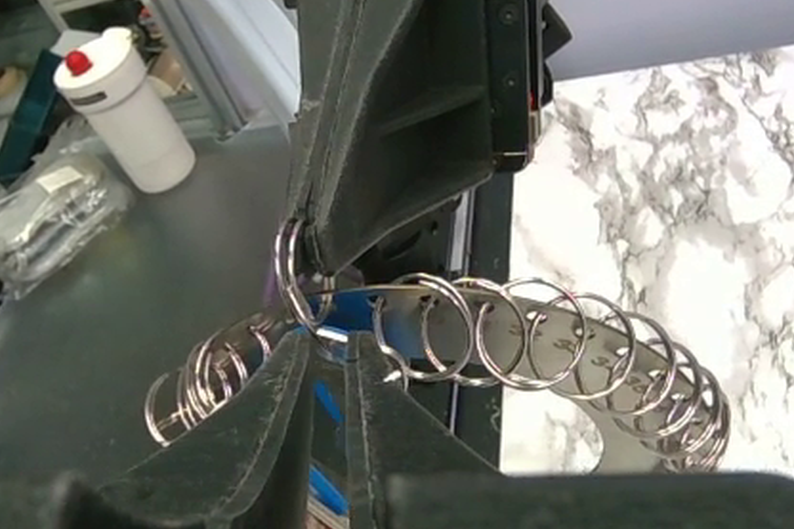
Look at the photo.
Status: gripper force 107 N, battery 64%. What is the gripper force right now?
107 N
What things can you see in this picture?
I can see dark gripper fingers, a curved metal strip with many metal rings, a white container with a red knob, a clear plastic-wrapped item and a marble-patterned surface.
How far away does the white bottle @ (136,109) sit from the point where this was shot?
The white bottle @ (136,109) appears at a camera distance of 77.5 centimeters.
What is the true length of the white bottle @ (136,109), not its size in pixels?
The longest measurement of the white bottle @ (136,109) is around 17.6 centimeters.
Compared to 6 centimeters, is the white bottle @ (136,109) wider?
yes
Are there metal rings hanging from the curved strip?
Yes, there are.
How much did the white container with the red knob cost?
I can't tell its price from the photo.
